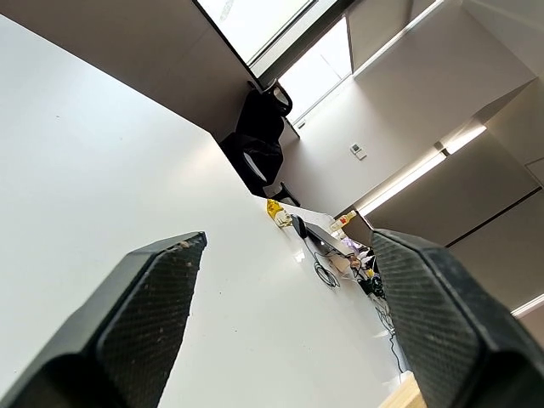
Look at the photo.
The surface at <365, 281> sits 1311mm from the camera.
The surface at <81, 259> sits 220mm from the camera.
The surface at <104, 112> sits 393mm from the camera.
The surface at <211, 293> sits 329mm from the camera.
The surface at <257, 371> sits 309mm from the camera.
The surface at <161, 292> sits 70mm from the camera.
